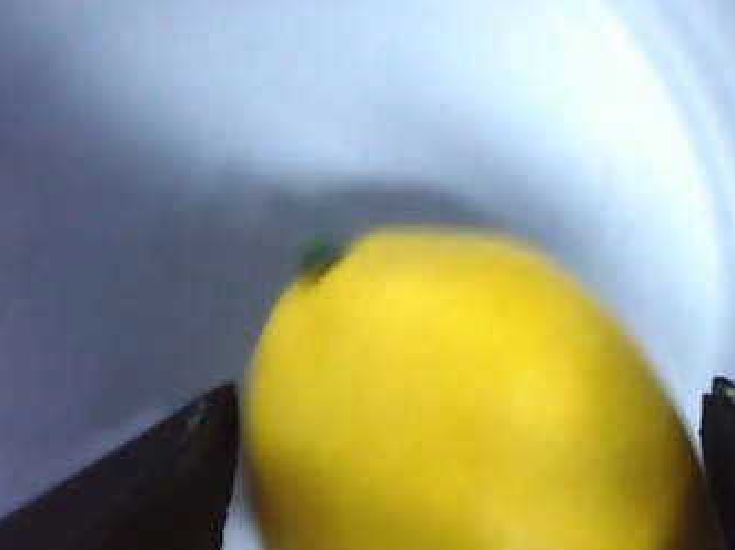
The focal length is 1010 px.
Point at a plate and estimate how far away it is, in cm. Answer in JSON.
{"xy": [81, 12], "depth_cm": 16.9}
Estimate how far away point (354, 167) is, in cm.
18.8
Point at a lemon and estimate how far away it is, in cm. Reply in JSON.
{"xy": [480, 500], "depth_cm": 11.0}
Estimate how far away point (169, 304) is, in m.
0.171
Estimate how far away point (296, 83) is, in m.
0.184
